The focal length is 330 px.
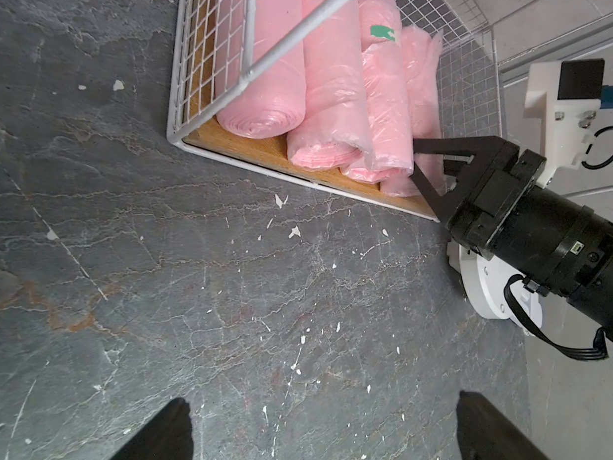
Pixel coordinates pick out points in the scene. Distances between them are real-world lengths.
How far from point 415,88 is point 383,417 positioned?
26.6 centimetres

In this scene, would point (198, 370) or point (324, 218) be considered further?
point (324, 218)

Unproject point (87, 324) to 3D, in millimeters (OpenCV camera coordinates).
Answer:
(-101, 41, 161)

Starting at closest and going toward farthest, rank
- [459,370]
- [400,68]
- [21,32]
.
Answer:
[21,32]
[400,68]
[459,370]

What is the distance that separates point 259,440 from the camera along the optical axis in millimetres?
209

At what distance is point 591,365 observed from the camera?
517 mm

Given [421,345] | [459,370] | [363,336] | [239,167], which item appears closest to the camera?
[239,167]

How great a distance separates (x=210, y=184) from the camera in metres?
0.209

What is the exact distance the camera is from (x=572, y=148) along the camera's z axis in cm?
23.0

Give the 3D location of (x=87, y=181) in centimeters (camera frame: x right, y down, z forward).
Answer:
(-10.5, -2.2, 16.8)

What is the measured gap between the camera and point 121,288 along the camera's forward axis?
0.172m

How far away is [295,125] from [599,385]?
0.641m

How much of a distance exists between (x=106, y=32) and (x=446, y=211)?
8.95 inches

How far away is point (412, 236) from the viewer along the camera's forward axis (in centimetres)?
34.9

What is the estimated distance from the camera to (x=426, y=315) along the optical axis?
0.349 meters

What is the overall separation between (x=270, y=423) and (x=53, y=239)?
6.14 inches

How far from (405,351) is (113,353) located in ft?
0.814

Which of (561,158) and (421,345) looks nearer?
(561,158)

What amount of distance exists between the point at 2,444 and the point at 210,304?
0.096m

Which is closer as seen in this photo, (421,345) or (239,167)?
(239,167)

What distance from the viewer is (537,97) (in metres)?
0.236

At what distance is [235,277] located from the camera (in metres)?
0.212

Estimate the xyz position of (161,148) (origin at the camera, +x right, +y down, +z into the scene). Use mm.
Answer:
(-80, -43, 192)
